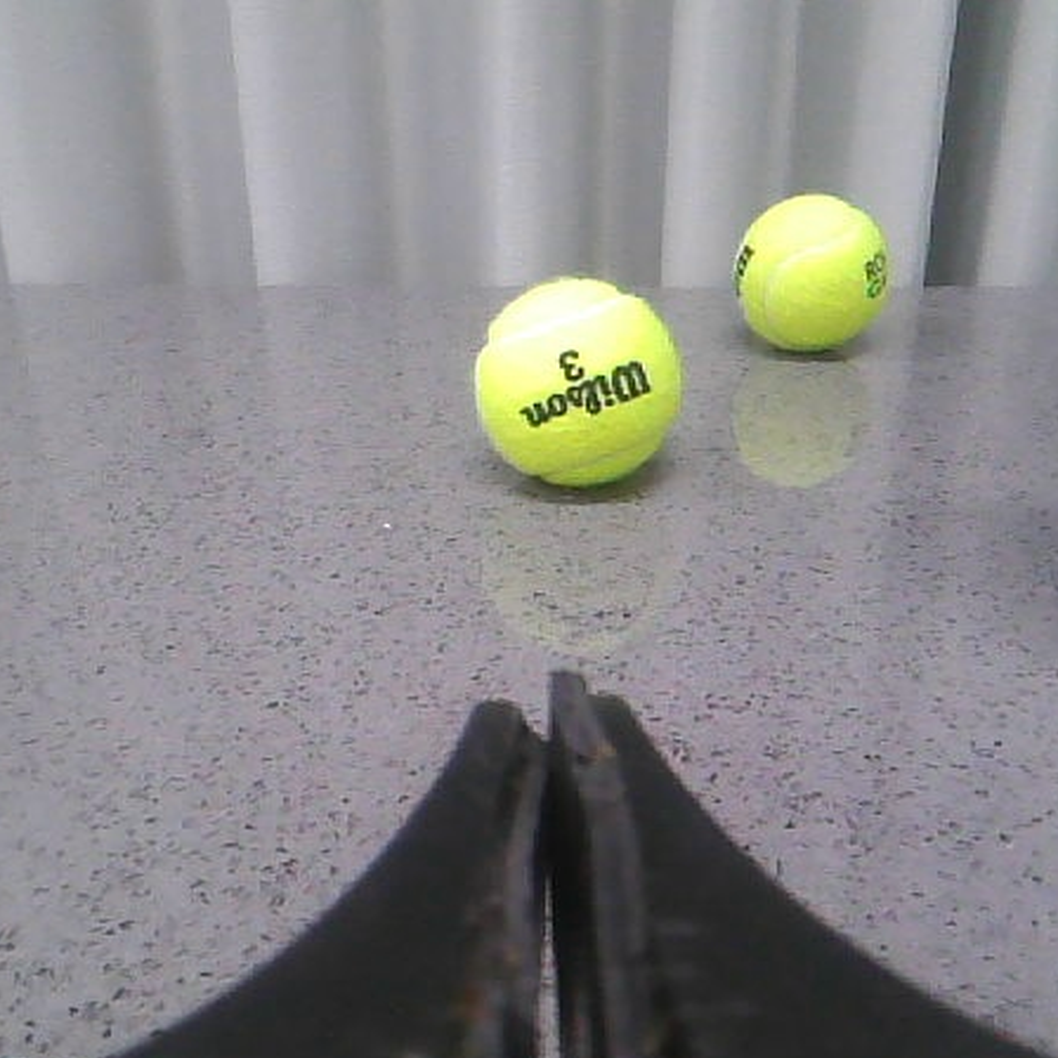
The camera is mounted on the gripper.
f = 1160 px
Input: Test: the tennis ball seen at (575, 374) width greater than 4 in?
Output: No.
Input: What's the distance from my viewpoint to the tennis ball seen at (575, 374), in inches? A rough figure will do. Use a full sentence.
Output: Looking through the camera, the tennis ball seen at (575, 374) is about 14 in away.
